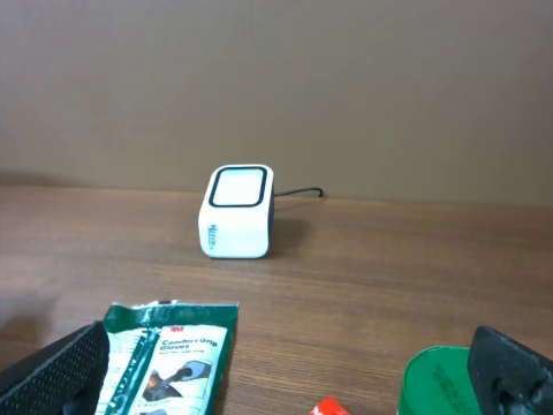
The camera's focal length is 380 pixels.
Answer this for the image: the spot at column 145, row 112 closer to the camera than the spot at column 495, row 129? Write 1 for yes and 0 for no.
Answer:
0
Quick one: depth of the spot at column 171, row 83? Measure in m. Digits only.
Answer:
0.625
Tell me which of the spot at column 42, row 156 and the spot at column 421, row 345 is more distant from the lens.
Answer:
spot at column 42, row 156
